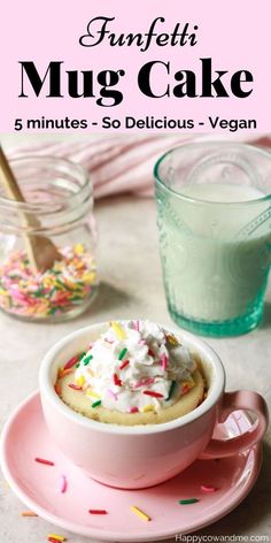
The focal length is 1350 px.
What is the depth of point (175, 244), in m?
0.939
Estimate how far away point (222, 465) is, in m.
0.777
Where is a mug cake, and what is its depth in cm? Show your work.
Pixel: (132, 376)
Opposite edges: (56, 381), (201, 373)
Size in pixels = sqrt((201 - 56)^2 + (381 - 373)^2) = 145 px
Actual size ≈ 8.0 cm
Depth = focal length * actual size / size in pixels = 1350 * 8.0 / 145 = 74.5 cm
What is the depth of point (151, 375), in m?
0.742
